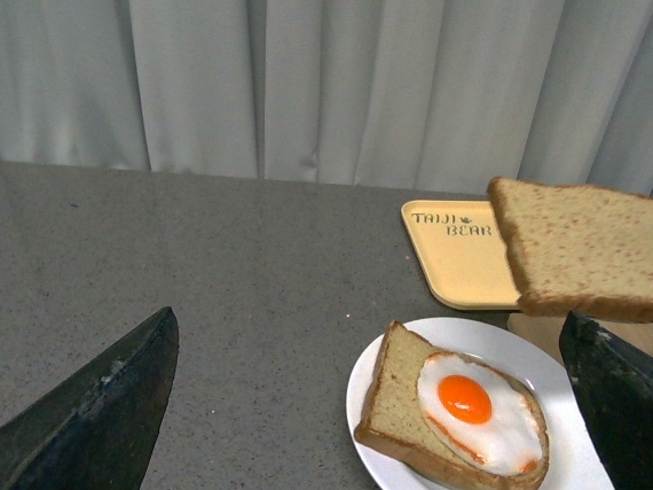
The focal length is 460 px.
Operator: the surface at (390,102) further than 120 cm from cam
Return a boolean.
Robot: False
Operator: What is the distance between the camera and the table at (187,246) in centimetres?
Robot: 57.5 cm
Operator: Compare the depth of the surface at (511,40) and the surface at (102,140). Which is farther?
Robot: The surface at (102,140)
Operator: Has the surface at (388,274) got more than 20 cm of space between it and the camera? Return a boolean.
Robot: True
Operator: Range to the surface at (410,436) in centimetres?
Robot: 32.6 cm
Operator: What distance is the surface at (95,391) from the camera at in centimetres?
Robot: 7.0 cm
